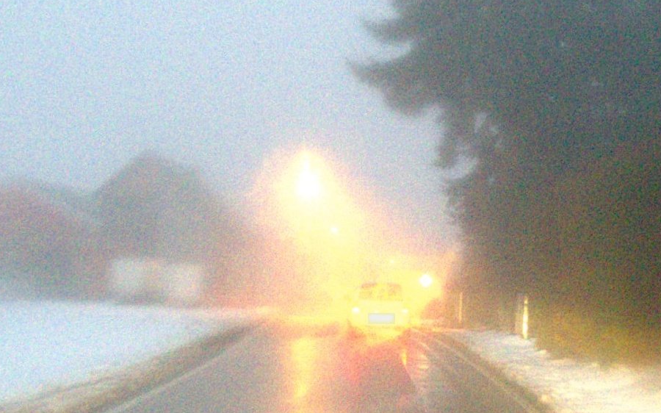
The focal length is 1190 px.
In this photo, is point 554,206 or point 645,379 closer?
point 645,379

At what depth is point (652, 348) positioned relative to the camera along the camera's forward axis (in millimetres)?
13469

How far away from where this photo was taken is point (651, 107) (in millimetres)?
27073

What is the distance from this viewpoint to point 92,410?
1370 centimetres

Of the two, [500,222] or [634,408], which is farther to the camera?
[500,222]

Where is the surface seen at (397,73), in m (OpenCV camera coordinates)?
(2.24, -4.22, 39.63)

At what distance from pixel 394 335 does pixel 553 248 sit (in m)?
10.3

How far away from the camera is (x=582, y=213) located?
57.9 feet

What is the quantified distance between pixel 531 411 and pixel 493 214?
17.8 metres

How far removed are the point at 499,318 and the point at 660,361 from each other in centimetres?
1985

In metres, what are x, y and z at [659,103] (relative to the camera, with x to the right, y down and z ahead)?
(7.59, -2.29, 26.90)

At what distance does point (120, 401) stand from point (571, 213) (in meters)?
7.59

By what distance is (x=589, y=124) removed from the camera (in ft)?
118

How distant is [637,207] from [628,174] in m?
0.40

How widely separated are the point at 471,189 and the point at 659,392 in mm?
28865

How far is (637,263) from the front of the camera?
45.2 feet

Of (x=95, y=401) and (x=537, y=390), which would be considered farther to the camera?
(x=537, y=390)

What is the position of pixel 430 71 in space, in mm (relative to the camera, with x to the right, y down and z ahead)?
(2996, -3857, 35812)

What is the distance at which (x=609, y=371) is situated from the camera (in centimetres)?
1743

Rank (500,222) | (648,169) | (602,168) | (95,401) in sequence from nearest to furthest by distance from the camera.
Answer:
(648,169), (95,401), (602,168), (500,222)

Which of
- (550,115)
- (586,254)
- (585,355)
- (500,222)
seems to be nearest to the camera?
(586,254)

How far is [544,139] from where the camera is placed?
35.3 meters

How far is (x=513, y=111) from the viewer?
33809 mm
